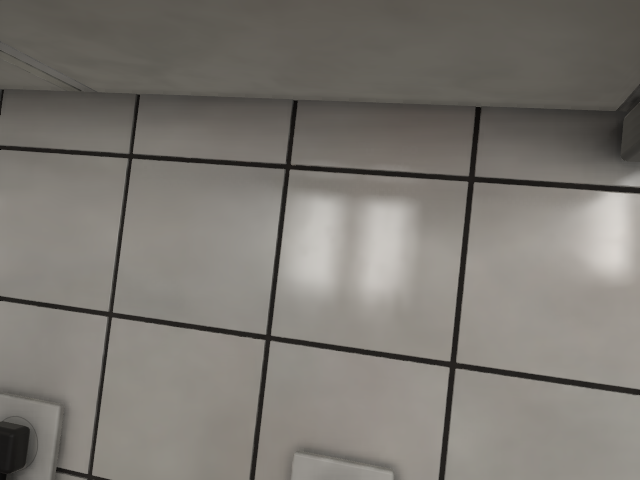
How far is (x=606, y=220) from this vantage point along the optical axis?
0.436 meters

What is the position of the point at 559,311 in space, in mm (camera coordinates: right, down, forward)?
(184, 55, 440)

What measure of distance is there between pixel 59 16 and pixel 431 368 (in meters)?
0.370

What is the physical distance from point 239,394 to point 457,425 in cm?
18.5

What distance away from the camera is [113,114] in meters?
0.549

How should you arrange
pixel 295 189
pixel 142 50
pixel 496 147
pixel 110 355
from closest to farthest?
pixel 142 50, pixel 496 147, pixel 295 189, pixel 110 355

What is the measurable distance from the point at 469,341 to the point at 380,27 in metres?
0.251

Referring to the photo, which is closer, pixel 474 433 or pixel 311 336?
pixel 474 433

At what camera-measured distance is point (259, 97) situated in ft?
1.676

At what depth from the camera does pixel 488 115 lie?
46.3 cm

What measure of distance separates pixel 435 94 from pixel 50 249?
1.271 ft

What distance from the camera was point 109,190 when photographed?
54.4 cm

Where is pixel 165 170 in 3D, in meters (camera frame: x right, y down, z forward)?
(-0.143, -0.064, 0.531)

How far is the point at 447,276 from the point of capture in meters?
0.462

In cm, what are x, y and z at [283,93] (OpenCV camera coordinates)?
(-3.1, -12.6, 49.1)

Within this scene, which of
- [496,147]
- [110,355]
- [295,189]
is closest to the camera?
[496,147]

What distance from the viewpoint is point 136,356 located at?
1.719 feet

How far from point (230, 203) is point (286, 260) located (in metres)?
0.074

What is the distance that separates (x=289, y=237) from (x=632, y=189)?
274 mm

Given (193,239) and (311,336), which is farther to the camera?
(193,239)

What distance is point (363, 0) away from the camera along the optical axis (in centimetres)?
30.6

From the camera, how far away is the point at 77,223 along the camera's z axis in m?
0.550

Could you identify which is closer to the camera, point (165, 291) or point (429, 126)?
point (429, 126)
